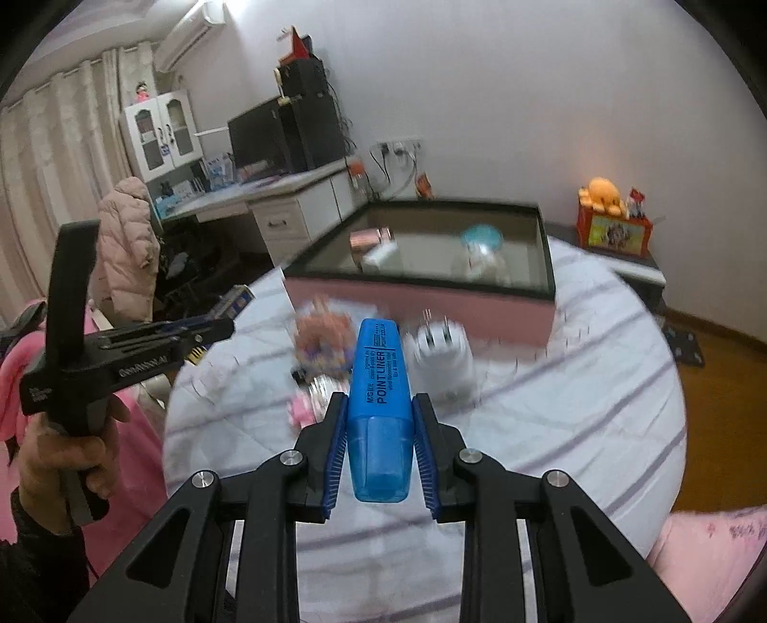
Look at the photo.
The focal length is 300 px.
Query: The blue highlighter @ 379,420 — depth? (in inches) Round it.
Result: 4in.
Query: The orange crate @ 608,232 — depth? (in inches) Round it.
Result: 34in.
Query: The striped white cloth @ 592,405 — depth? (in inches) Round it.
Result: 7in.
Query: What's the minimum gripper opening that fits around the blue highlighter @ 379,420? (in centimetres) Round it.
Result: 2cm.
